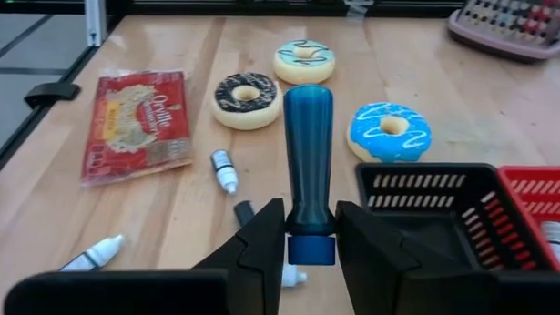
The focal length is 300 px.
The blue bottle seen at (308, 158) is at a depth of 4.1 inches.
The camera is separated from the blue-iced donut seen at (387, 130) by 12.1 inches.
In terms of distance to the camera, between the chocolate donut seen at (247, 96) and the spot at (138, 229) the larger belongs to the chocolate donut seen at (247, 96).
The distance between the lens and the spot at (246, 103) is 12.7 inches.
In camera coordinates, the spot at (520, 16) has a depth of 15.9 inches.
Measured from the camera, the spot at (426, 203) is 10.1 inches away.
The z-distance from the camera to the spot at (309, 83) is 15.1 inches.
